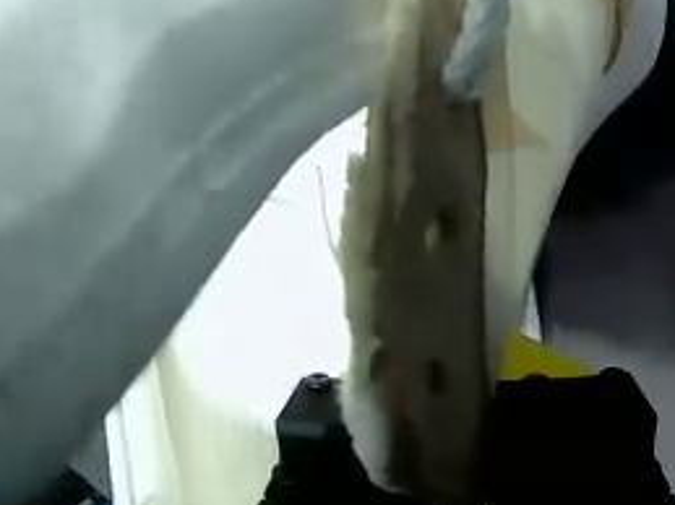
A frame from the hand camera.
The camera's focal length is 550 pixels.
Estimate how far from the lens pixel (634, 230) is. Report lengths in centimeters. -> 15.6
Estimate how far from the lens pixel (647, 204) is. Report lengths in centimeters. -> 15.1
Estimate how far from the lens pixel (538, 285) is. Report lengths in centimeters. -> 17.9
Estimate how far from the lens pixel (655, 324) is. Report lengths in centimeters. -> 16.4
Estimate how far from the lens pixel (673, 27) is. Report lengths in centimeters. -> 12.7
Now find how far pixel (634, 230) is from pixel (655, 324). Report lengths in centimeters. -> 3.6
